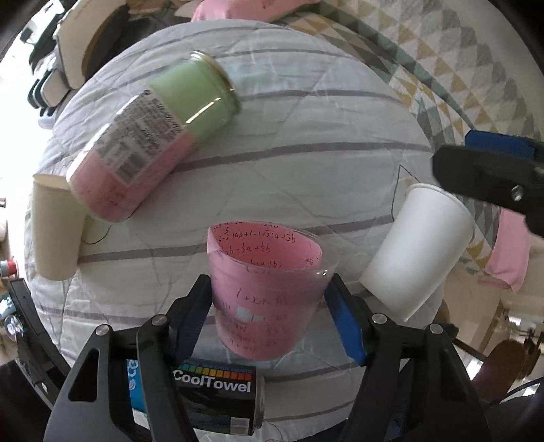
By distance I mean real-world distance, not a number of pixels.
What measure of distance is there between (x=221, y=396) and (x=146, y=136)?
17.2 centimetres

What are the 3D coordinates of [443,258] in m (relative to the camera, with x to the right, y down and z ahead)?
(0.114, 0.023, 0.098)

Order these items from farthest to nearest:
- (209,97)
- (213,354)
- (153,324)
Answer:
(213,354)
(209,97)
(153,324)

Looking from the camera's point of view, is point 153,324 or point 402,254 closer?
point 153,324

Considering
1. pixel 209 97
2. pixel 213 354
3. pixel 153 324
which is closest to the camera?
pixel 153 324

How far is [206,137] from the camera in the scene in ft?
0.469

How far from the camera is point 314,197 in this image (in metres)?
0.160

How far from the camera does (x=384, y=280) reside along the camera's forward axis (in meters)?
0.117

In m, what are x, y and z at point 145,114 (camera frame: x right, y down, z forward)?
(-0.074, -0.067, 0.099)

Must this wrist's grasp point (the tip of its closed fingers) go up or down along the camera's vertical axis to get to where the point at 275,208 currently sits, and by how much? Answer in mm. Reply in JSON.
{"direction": "up", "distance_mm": 46}

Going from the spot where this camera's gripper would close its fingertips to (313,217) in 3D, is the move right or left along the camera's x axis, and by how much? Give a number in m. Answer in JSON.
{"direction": "right", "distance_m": 0.036}

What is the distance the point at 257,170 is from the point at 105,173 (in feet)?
0.367

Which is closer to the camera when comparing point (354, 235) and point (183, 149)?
point (183, 149)

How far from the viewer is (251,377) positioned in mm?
118

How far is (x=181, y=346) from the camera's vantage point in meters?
0.068

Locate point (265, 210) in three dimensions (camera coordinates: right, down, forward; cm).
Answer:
(-0.1, -1.0, 15.8)

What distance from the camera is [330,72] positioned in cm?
16.9

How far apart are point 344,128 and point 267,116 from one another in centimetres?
6.9

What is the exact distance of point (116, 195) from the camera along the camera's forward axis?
110mm

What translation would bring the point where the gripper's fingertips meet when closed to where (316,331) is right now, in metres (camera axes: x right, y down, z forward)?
(0.041, 0.054, 0.023)

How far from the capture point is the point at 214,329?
151mm

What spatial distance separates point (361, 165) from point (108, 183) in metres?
0.192

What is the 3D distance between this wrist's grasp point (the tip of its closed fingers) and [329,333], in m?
0.080

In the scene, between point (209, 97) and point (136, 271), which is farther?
point (136, 271)

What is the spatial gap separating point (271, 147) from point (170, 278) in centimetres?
13.4

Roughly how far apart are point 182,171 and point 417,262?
7.28 inches

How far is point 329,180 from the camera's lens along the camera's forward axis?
161mm
